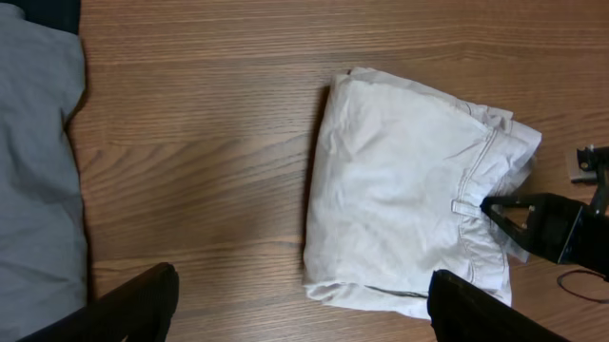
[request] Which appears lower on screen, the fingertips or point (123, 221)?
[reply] The fingertips
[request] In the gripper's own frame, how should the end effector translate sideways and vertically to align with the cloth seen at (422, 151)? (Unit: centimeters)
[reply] Right by 13.1 centimeters, down by 6.1 centimeters
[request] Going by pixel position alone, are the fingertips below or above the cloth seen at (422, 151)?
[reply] Below
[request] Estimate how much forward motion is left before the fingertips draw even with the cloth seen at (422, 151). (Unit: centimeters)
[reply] 25.4 centimeters
